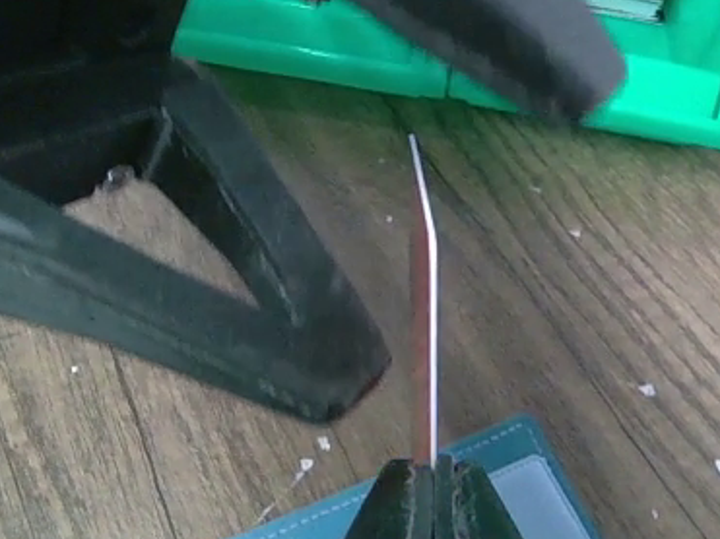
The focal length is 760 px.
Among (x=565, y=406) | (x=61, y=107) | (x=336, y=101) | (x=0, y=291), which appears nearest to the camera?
(x=0, y=291)

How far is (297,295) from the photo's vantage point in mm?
111

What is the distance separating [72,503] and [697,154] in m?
0.276

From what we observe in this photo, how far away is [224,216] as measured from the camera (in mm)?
123

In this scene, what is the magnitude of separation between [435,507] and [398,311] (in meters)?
0.182

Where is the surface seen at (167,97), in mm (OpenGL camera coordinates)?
(-33, 29, -131)

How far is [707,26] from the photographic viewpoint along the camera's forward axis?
1.050 feet

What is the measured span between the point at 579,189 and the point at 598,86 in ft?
0.807

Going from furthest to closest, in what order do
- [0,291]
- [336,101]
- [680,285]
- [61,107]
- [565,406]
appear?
[336,101] > [680,285] > [565,406] > [61,107] > [0,291]

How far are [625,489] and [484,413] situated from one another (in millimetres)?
49

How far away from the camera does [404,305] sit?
0.868 feet

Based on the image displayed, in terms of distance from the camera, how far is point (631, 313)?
27.0 cm

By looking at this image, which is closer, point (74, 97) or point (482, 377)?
point (74, 97)

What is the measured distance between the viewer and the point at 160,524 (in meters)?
0.217

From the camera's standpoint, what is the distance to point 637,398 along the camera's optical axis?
0.818 ft

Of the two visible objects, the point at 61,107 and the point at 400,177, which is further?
the point at 400,177

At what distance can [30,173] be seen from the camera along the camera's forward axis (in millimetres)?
115

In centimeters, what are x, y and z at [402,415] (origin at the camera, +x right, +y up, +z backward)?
(1.4, -4.6, -24.1)

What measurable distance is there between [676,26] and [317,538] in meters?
0.298

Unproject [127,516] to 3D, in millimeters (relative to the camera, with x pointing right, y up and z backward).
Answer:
(-64, -68, -218)

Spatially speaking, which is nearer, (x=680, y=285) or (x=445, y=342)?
(x=445, y=342)

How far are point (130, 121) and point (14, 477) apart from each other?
14.1 centimetres

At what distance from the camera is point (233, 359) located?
98mm
